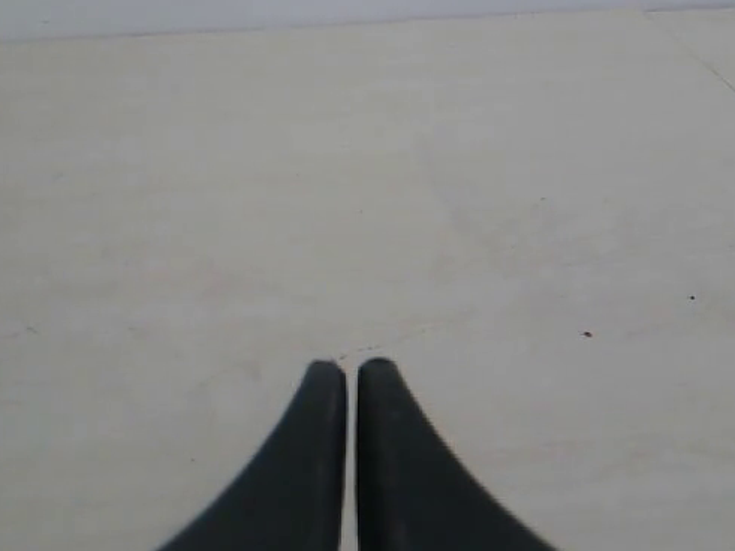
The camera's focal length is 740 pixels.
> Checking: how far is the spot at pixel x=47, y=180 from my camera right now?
~0.462 meters
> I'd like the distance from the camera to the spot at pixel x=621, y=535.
~0.286 meters
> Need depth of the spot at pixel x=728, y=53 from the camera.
~0.612 meters
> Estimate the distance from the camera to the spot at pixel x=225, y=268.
~0.398 meters
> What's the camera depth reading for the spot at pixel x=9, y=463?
~0.307 meters
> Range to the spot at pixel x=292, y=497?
~0.079 meters
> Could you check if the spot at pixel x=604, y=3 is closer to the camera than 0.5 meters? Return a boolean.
false
